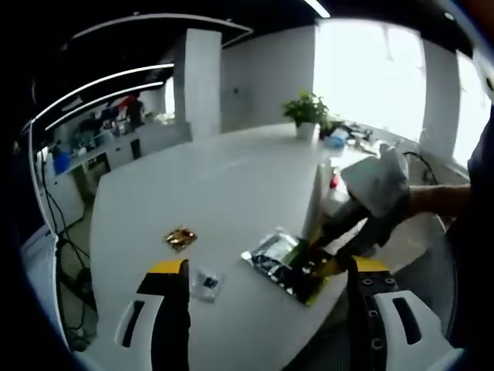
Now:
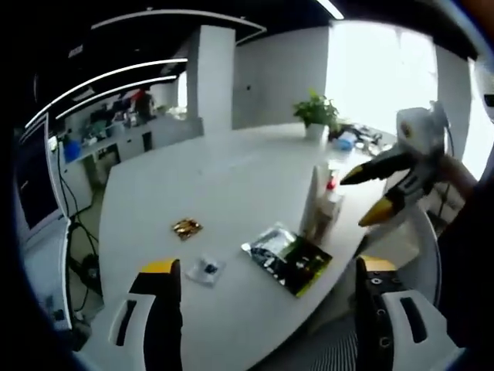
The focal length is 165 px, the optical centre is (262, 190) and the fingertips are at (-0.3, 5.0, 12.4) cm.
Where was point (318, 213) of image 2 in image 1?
[322, 214]
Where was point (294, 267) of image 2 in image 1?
[300, 273]
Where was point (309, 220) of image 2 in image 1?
[312, 222]
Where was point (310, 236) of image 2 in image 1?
[314, 239]
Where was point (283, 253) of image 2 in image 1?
[287, 259]
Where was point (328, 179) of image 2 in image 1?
[331, 177]
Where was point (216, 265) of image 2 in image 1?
[216, 278]
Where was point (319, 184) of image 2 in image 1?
[323, 183]
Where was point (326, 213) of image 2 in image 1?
[329, 213]
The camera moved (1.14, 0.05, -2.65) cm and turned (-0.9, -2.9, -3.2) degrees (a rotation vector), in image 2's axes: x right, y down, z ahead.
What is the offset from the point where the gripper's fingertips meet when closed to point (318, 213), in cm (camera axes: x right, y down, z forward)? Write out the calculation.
Match in image 1: (322, 214)
Lens distortion: small
Corrected for the turn = (322, 214) rotated by (0.9, 2.9, 3.2) degrees = (330, 215)
Shift in x = 330 - 318 = 12 px
Pixels from centre = 330 - 262 = 68 px
Depth = (focal length × move right - pixels from centre × move ahead) / shift = (165 × 1.14 - 68 × (-2.65)) / 12 = (188.1 - (-180.2)) / 12 = 368.3 / 12 = 30.7 cm
Right of the camera ≈ 10.9 cm
Down from the camera ≈ 4.5 cm
Offset = (right, down, depth) - fingertips = (10.9, 4.5, 30.7) - (-0.3, 5.0, 12.4) = (11.2, -0.5, 18.3) cm
Between the fingers? no
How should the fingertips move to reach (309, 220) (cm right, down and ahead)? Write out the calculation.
Match in image 1: (312, 222)
Lens distortion: too large to triangulate
Depth by eye ≈ 31.1 cm
Right of the camera ≈ 9.1 cm
Down from the camera ≈ 5.9 cm
Offset = (right, down, depth) - fingertips = (9.1, 5.9, 31.1) - (-0.3, 5.0, 12.4) = (9.4, 0.9, 18.7) cm
Between the fingers? no
